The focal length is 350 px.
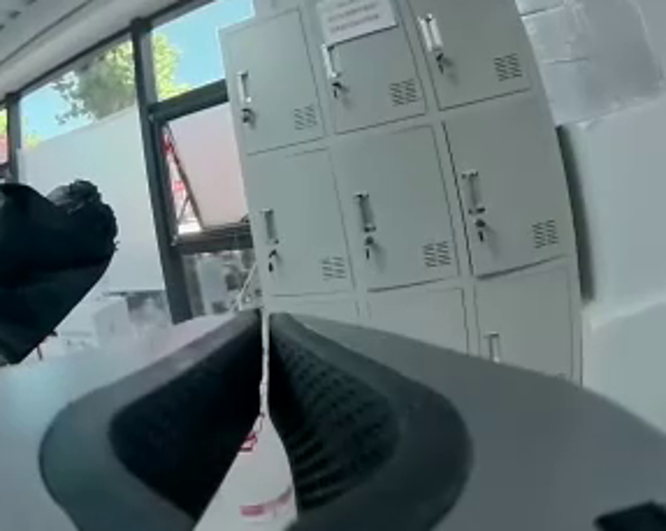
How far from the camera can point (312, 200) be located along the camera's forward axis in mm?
1088

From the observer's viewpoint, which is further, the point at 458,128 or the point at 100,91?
the point at 100,91

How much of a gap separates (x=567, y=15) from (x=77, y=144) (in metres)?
3.007

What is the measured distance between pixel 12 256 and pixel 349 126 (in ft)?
3.087

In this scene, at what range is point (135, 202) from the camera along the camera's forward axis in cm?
211.8

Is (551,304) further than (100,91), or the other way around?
(100,91)

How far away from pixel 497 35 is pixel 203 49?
1.767 meters

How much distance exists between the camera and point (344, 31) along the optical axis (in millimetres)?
919

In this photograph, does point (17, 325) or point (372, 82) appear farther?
point (372, 82)

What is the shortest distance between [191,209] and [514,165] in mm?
1798

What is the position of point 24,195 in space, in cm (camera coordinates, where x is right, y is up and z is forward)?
(-25.3, 3.9, 22.1)

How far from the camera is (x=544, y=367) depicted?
44.10 inches

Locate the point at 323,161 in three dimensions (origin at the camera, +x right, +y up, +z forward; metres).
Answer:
(-0.023, 0.313, 1.046)

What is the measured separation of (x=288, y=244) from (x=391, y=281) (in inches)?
13.25

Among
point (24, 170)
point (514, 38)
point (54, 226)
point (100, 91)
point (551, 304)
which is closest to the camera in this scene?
point (54, 226)

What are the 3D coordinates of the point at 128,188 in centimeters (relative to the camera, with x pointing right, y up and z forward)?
(-138.4, 45.2, 210.3)

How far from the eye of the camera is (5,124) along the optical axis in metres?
2.243

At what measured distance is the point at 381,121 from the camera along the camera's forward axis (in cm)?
98.3

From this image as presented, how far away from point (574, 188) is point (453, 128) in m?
0.439

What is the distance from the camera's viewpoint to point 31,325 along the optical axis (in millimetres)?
261

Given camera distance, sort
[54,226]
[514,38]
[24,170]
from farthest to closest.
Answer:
[24,170] → [514,38] → [54,226]

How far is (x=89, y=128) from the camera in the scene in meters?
2.063

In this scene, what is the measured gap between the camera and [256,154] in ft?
3.543
